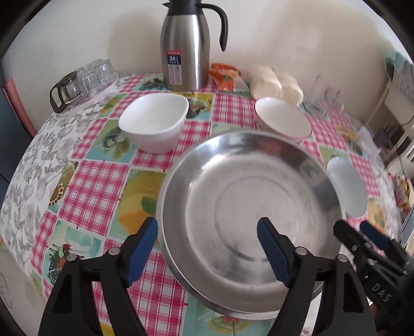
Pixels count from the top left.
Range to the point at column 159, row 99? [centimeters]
25.9 cm
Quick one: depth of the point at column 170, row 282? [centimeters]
16.0 cm
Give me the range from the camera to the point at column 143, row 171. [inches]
9.5 in
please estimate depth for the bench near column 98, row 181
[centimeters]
22.7 cm
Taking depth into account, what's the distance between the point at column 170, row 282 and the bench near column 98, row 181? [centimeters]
19.7 cm
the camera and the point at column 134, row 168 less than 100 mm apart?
no
